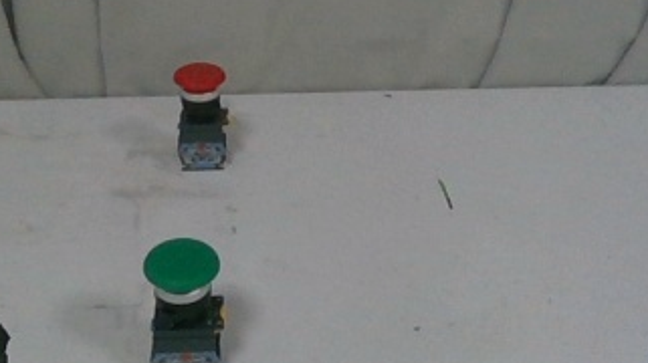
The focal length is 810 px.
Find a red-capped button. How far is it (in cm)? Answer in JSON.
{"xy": [198, 79], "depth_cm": 57.8}
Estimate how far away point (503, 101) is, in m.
0.699
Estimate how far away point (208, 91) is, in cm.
57.4
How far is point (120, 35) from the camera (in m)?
0.664
